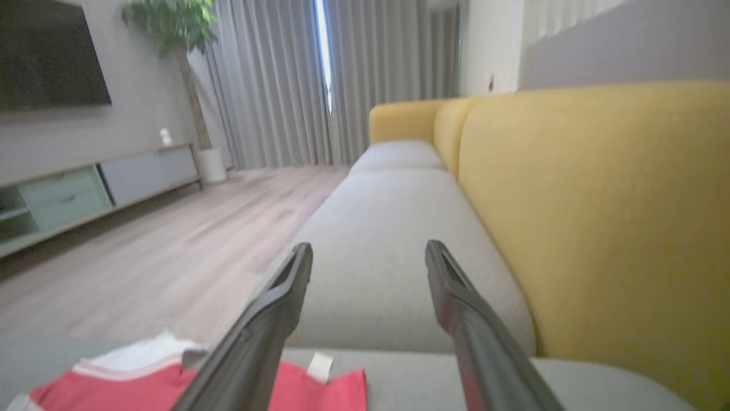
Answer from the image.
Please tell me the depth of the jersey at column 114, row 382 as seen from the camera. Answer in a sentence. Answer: Seen from the camera, the jersey at column 114, row 382 lies at a depth of 33.9 cm.
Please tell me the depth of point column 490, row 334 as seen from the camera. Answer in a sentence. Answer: Seen from the camera, point column 490, row 334 lies at a depth of 7.0 cm.
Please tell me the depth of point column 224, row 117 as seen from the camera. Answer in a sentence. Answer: Seen from the camera, point column 224, row 117 lies at a depth of 362.2 cm.
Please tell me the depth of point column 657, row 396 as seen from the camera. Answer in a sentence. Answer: Seen from the camera, point column 657, row 396 lies at a depth of 29.8 cm.
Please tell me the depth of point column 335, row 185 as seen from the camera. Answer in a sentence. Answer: Seen from the camera, point column 335, row 185 lies at a depth of 262.1 cm.
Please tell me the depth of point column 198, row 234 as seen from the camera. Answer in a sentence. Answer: Seen from the camera, point column 198, row 234 lies at a depth of 178.6 cm.
